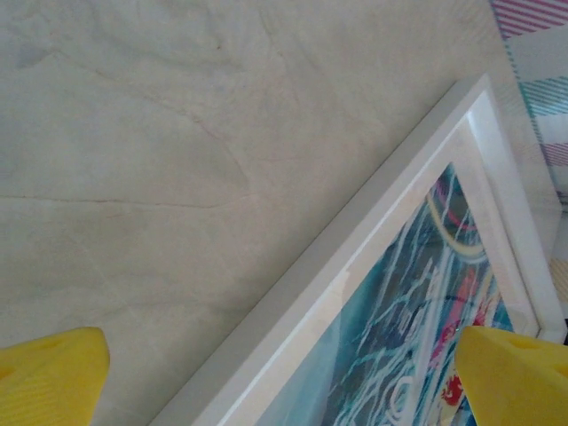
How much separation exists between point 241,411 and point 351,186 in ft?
0.49

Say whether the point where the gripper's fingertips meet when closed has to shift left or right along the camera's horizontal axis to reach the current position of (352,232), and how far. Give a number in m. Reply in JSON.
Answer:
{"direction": "right", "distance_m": 0.044}

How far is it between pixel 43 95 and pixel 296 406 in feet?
0.64

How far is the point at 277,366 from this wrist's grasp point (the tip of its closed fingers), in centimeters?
10.9

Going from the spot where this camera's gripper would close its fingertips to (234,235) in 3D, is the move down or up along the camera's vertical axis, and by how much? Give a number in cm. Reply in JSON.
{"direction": "up", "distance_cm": 2.4}

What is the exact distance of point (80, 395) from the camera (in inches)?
3.22

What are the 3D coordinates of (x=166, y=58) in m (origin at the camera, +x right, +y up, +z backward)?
(-0.046, 0.065, -0.143)

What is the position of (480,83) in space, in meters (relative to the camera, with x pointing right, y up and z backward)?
(0.173, 0.112, -0.296)

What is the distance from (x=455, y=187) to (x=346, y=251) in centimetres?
15.6

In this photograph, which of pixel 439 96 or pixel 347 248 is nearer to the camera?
pixel 347 248

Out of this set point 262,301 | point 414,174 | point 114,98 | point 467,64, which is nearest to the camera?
point 114,98

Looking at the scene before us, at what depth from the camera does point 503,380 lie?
0.07m

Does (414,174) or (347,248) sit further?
(414,174)

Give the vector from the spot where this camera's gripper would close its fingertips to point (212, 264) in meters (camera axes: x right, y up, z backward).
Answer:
(-0.033, 0.010, -0.079)

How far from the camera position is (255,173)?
0.595 feet

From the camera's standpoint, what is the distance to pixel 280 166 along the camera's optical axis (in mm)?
192

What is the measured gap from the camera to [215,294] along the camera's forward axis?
0.17 metres

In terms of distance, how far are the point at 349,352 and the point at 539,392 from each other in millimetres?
169

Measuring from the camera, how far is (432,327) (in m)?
0.28

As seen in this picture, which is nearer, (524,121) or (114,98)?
(114,98)

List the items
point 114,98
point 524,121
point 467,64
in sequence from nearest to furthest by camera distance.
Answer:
point 114,98
point 467,64
point 524,121

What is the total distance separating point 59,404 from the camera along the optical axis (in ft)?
0.24

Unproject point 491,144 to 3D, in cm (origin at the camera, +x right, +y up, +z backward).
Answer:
(19.7, 6.5, -32.0)

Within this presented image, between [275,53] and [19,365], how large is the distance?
0.17m

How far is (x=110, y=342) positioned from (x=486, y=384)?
0.442 feet

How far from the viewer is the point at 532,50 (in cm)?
40.9

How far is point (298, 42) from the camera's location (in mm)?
189
